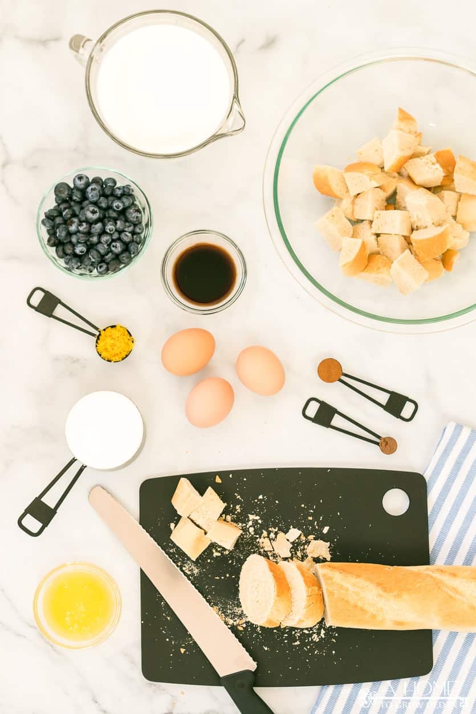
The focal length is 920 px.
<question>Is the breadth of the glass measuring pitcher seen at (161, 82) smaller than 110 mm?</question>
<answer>no</answer>
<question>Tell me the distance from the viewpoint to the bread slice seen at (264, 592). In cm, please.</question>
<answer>About 91.9 cm from the camera.</answer>
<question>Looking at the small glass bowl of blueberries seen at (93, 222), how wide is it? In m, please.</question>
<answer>About 0.112 m.</answer>
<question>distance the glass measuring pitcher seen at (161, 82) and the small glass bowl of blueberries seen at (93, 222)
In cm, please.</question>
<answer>Approximately 14.6 cm.</answer>
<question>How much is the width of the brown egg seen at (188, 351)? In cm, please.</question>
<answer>4.5 cm wide.</answer>
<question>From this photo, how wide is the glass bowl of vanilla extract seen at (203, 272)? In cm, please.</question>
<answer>8.7 cm wide.</answer>
